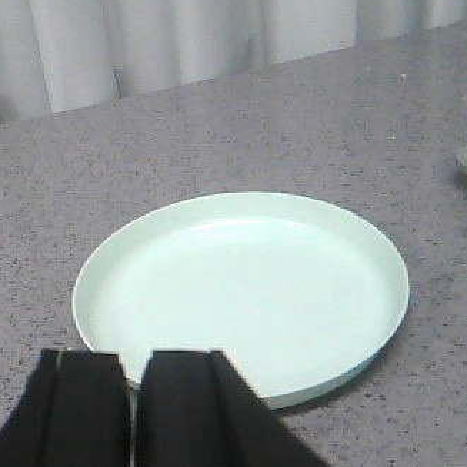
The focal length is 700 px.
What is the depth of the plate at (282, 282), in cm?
39.0
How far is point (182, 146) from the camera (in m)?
0.585
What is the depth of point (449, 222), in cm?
43.9
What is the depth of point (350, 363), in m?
0.343
